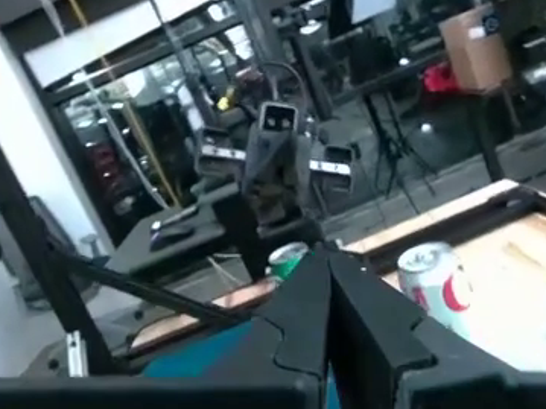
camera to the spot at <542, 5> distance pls 217 cm.
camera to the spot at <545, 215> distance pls 73 cm.
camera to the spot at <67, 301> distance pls 76 cm.
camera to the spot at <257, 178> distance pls 55 cm.
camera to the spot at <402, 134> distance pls 365 cm.
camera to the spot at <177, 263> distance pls 122 cm.
